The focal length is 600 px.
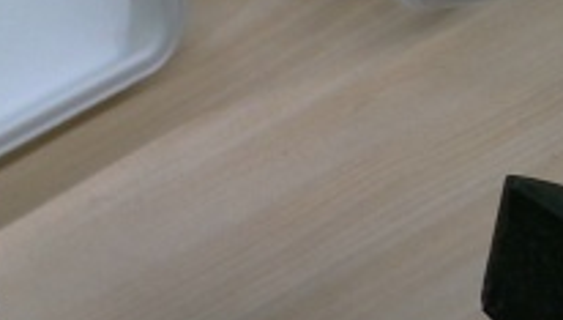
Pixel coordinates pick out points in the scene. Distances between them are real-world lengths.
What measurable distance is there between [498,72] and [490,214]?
0.174 ft

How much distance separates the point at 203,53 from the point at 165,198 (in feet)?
0.179

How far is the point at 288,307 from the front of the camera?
6.75 inches

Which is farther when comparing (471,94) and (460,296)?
(471,94)

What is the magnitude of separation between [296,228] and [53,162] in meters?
0.079

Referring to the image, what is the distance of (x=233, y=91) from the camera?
20.0 cm

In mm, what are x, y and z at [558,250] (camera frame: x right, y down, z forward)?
(39, 13, 90)

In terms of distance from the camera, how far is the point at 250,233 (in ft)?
0.589

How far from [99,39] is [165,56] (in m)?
0.041

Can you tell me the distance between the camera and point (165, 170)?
184 mm

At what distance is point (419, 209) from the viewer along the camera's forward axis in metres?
0.191

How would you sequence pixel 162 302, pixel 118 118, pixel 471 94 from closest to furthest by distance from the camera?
1. pixel 162 302
2. pixel 118 118
3. pixel 471 94

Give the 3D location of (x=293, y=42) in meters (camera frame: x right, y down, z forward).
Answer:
(0.003, -0.040, 0.212)

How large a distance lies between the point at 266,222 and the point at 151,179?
0.038 meters

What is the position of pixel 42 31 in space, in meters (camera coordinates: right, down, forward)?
(-0.083, -0.045, 0.199)

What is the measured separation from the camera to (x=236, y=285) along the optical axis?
172 mm

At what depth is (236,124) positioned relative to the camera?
0.195 m

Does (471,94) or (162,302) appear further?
(471,94)

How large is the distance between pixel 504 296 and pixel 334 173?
95 millimetres

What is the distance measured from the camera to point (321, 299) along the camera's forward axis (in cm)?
17.4

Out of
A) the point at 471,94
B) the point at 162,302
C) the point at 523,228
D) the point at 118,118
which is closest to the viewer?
the point at 523,228

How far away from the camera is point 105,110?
191 mm

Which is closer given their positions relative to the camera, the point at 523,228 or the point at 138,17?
the point at 523,228
